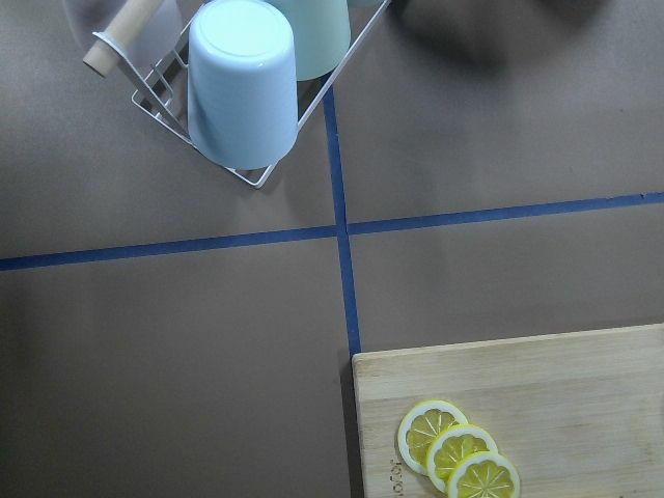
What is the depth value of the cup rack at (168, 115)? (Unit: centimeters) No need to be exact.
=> approximately 35 cm
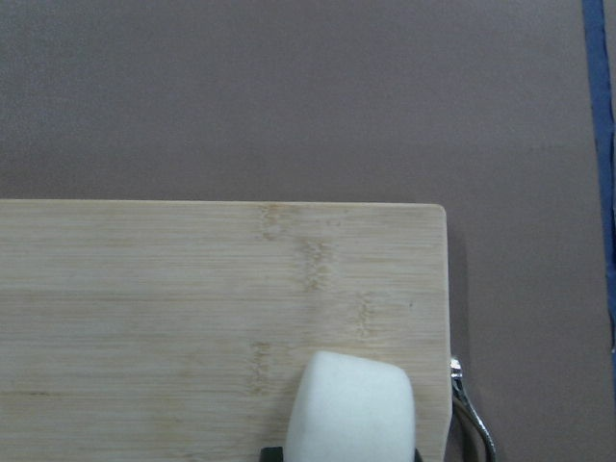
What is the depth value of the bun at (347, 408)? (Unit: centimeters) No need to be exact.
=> approximately 13 cm
